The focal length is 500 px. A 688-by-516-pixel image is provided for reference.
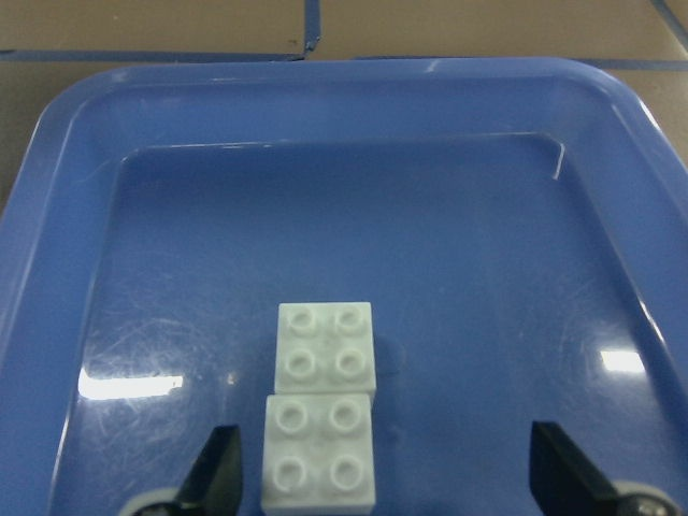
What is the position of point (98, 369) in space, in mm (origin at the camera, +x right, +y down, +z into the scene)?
(-90, 41, 178)

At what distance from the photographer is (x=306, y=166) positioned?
0.239m

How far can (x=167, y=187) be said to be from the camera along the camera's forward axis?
0.228 metres

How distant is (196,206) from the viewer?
0.729ft

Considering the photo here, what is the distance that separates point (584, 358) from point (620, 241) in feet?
0.202

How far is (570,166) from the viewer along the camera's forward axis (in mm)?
246

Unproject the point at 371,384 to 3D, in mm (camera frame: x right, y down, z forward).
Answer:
(7, 41, 158)

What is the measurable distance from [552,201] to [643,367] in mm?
83

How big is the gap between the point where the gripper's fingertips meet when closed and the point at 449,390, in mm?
33

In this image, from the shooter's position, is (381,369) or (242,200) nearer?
(381,369)

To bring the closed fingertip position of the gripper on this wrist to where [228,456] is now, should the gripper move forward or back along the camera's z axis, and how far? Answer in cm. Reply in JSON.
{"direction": "back", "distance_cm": 2.8}

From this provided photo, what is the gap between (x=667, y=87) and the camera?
29.1 cm

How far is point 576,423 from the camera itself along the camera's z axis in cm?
17.3

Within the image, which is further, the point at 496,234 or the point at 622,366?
the point at 496,234

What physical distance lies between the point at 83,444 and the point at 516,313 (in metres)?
0.163

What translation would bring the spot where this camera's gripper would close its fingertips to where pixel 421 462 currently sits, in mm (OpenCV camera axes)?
(13, 9, 5)

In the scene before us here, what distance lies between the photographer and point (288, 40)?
0.991 ft

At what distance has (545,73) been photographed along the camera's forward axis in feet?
0.789

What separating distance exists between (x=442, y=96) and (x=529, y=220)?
0.240 feet

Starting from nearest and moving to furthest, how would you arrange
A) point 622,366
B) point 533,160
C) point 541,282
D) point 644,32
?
point 622,366, point 541,282, point 533,160, point 644,32

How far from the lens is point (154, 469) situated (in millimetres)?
160

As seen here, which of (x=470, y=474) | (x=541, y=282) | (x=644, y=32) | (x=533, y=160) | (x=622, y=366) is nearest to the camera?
(x=470, y=474)

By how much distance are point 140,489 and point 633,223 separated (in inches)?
8.48

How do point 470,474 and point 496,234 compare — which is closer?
point 470,474

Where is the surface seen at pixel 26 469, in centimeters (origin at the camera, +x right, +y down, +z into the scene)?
(-9.9, 6.6, 15.1)

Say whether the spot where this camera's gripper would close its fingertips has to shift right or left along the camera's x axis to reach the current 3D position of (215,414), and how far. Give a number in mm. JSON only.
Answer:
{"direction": "left", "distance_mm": 57}

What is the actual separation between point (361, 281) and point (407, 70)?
106mm
